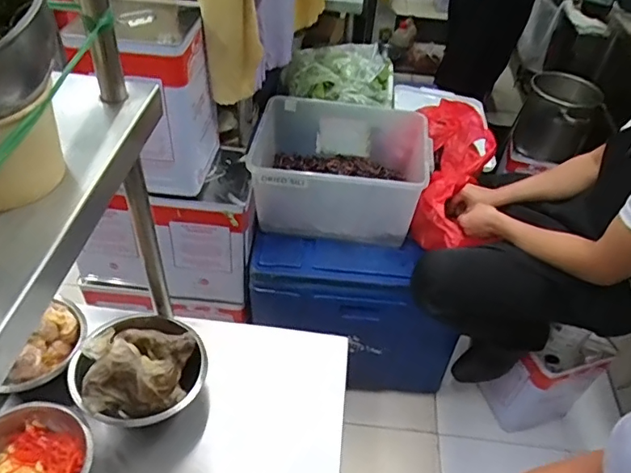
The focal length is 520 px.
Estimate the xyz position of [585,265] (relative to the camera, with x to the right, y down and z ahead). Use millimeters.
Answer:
(567, 60, 1098)

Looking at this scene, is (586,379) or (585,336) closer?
(585,336)

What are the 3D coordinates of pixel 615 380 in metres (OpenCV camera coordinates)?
(0.938, 0.451, 1.634)

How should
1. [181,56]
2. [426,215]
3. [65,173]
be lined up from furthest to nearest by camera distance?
[426,215]
[181,56]
[65,173]

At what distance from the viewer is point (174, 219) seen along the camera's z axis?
1.261m

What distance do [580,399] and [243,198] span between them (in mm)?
1252

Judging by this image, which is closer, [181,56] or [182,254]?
[181,56]

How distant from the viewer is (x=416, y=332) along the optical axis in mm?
1491

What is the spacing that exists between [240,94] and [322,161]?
40.6cm

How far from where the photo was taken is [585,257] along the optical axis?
1.084m

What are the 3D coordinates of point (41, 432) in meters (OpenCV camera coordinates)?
(-0.345, 0.247, 0.658)

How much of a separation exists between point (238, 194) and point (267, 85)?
0.356m

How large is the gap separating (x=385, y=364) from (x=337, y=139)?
69.6 cm

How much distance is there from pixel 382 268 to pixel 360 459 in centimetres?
63.1

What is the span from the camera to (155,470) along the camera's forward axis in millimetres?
691

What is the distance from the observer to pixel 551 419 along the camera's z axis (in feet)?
5.543

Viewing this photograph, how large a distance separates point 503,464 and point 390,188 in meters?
1.000

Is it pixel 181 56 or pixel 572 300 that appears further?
pixel 572 300

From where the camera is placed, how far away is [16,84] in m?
0.360

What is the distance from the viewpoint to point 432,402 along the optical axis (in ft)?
5.594

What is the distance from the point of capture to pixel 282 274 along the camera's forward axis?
1.357 m

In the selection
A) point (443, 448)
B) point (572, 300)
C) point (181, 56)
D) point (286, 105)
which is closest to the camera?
point (181, 56)

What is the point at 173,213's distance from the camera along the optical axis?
125.0 cm
